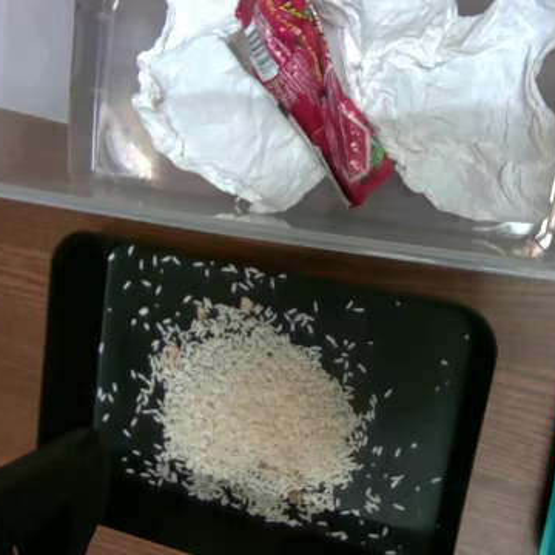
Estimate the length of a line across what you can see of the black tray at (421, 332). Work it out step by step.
Real size ≈ 27.7 cm
Edges: (43, 373), (472, 459)
Size in the image = √((472 − 43)² + (459 − 373)²) = 438 px
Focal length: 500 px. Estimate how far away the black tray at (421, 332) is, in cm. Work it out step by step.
Depth = focal length × real size / size in the image = 500 × 27.7 / 438 = 31.6 cm
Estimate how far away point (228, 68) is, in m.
0.29
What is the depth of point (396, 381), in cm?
30.8
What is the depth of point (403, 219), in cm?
29.5
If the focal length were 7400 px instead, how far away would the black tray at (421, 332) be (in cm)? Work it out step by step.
Depth = focal length × real size / size in the image = 7400 × 27.7 / 438 = 468.0 cm
